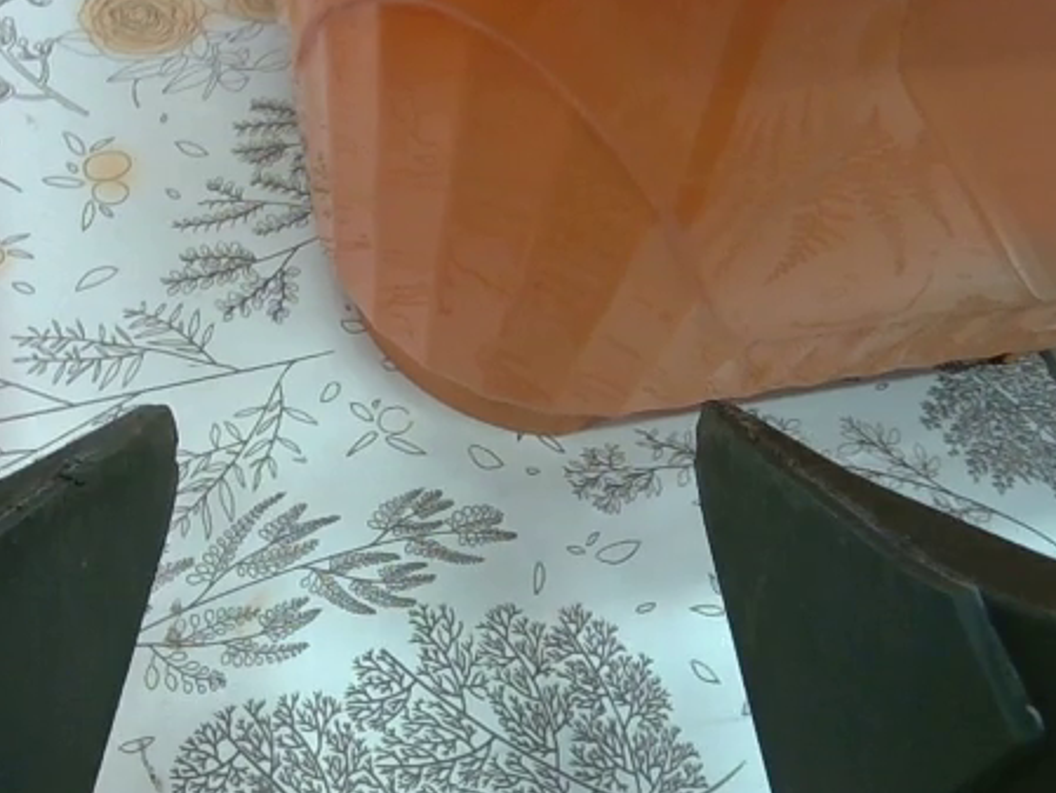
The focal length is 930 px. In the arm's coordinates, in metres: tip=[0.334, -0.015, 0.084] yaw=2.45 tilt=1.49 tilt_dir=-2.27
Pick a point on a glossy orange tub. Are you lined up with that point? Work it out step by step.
Glossy orange tub: at (725, 135)
Where the gripper would land if lowered straight down: (400, 578)
Error right in the picture ≈ 0.039 m
Error up in the picture ≈ 0.033 m
Picture right, in the arm's axes = (cos(yaw), sin(yaw)) = (cos(2.45), sin(2.45)) = (-0.770, 0.638)
Picture up, in the arm's axes = (-sin(yaw), cos(yaw)) = (-0.638, -0.770)
Move = error right · picture right + error up · picture up = 0.039 · (-0.770, 0.638) + 0.033 · (-0.638, -0.770) = (-0.051, -0.001) m
Target = tip + move = (0.334, -0.015) + (-0.051, -0.001) = (0.283, -0.016) m
Distance to move = √((-0.051)² + (-0.001)²) = 0.051 m
Lined up (within 0.02 m)? 0.051 ≥ 0.02, so no
